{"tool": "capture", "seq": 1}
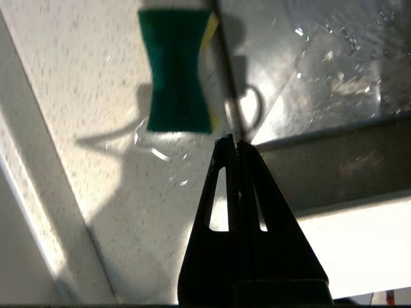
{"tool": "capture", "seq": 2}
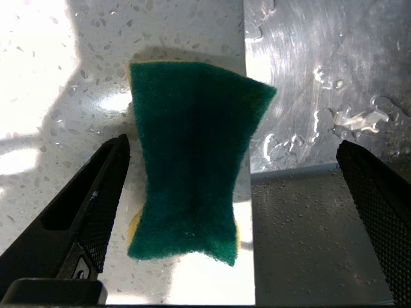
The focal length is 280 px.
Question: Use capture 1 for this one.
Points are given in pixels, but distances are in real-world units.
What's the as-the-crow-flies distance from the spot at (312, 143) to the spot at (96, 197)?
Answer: As the crow flies, the spot at (312, 143) to the spot at (96, 197) is 322mm.

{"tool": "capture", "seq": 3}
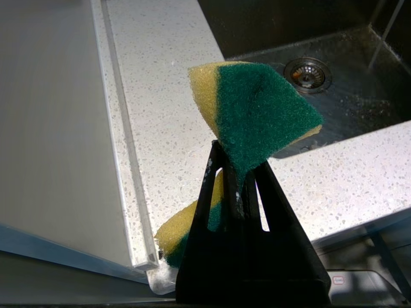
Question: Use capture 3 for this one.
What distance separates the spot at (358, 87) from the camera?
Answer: The spot at (358, 87) lies at roughly 610mm from the camera.

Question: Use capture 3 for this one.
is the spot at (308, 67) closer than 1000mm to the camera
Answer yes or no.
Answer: Yes.

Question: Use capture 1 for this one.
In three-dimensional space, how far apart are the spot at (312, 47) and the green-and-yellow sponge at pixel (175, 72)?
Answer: The actual distance between the spot at (312, 47) and the green-and-yellow sponge at pixel (175, 72) is close to 275mm.

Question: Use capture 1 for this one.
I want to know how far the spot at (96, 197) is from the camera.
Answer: The photo places the spot at (96, 197) at a depth of 264mm.

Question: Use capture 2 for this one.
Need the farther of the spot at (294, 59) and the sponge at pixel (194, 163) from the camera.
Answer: Of the pair the spot at (294, 59) and the sponge at pixel (194, 163), the one farther out is the spot at (294, 59).

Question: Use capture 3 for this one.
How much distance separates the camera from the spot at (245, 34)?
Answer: The distance between the lens and the spot at (245, 34) is 621mm.

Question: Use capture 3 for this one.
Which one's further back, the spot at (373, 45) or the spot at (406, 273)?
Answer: When the spot at (373, 45) and the spot at (406, 273) are compared by camera distance, the farther is the spot at (406, 273).

